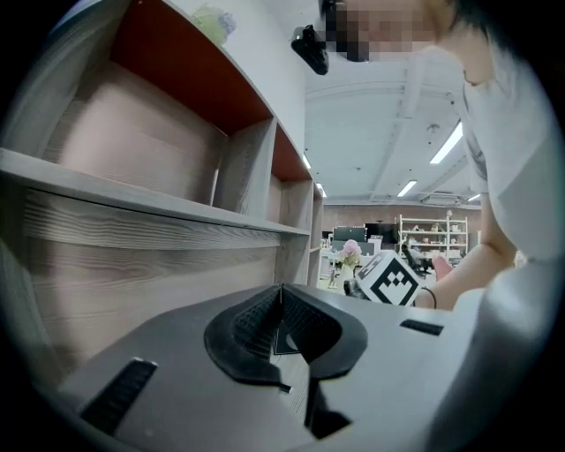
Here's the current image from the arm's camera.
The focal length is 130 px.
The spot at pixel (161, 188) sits 17.3 centimetres from the camera.
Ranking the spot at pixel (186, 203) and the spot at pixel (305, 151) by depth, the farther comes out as the spot at pixel (305, 151).
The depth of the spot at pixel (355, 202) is 438.9 centimetres.
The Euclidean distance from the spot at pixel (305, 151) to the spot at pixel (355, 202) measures 288.9 centimetres.
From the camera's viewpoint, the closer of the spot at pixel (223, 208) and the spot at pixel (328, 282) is the spot at pixel (223, 208).
